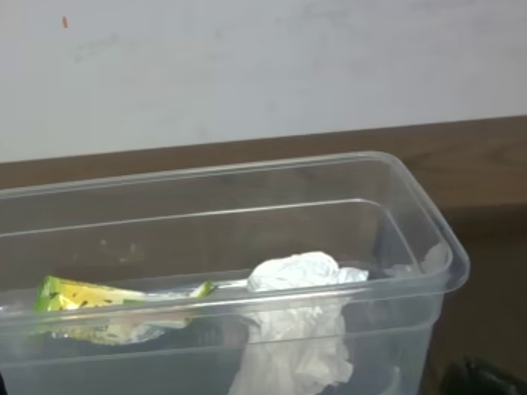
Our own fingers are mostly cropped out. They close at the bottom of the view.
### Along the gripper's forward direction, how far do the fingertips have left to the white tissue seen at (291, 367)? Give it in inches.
4.5in

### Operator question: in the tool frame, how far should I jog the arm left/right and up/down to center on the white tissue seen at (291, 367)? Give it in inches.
1.4in right, 4.1in down

